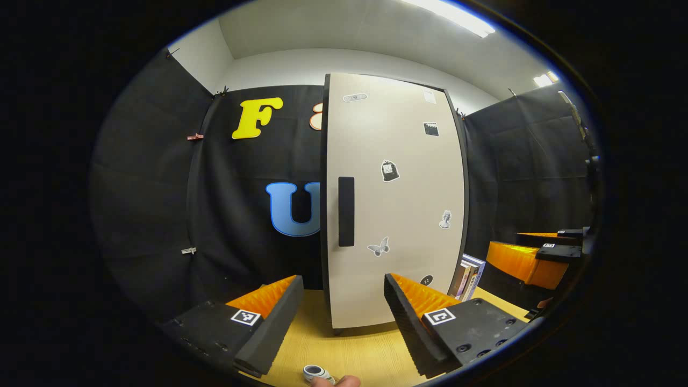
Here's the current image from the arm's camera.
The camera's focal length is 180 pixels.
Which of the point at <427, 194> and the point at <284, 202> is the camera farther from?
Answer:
point at <284, 202>
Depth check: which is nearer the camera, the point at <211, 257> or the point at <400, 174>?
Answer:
point at <400, 174>
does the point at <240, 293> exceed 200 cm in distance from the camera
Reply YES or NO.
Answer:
NO
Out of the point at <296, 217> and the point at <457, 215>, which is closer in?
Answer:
point at <457, 215>
